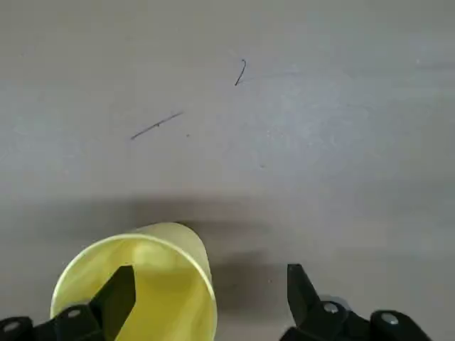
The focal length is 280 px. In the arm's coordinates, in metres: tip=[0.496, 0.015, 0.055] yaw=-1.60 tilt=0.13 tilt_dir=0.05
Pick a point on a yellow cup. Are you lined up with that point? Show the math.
Yellow cup: at (174, 309)
Where the gripper would land: (213, 268)
Offset right in the image ≈ -0.027 m
Offset up in the image ≈ -0.034 m
Image right, in the arm's axes = (cos(yaw), sin(yaw)) = (cos(-1.60), sin(-1.60)) = (-0.029, -1.000)
Image up, in the arm's axes = (-sin(yaw), cos(yaw)) = (1.000, -0.029)
Move = offset right × image right + offset up × image up = -0.027 × (-0.029, -1.000) + (-0.034) × (1.000, -0.029) = (-0.033, 0.028) m
Goal = tip + move = (0.496, 0.015) + (-0.033, 0.028) = (0.463, 0.043) m
Length of the move = √((-0.033)² + 0.028²) = 0.043 m
Lined up (within 0.02 m)? 0.043 ≥ 0.02, so no
